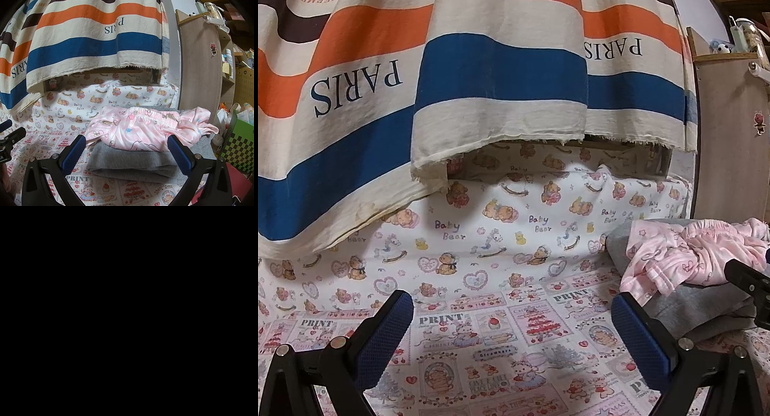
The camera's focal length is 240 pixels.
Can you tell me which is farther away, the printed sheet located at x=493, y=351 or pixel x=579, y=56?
pixel x=579, y=56
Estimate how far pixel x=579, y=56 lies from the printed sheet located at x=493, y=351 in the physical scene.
34.6 centimeters
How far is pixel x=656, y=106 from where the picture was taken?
29.9 centimeters
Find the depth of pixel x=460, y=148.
17.9 centimeters
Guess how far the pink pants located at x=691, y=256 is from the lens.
19.3 centimeters
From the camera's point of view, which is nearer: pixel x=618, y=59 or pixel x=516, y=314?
pixel x=516, y=314
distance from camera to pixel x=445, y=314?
25.3 centimeters
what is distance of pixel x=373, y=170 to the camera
22.9 centimeters
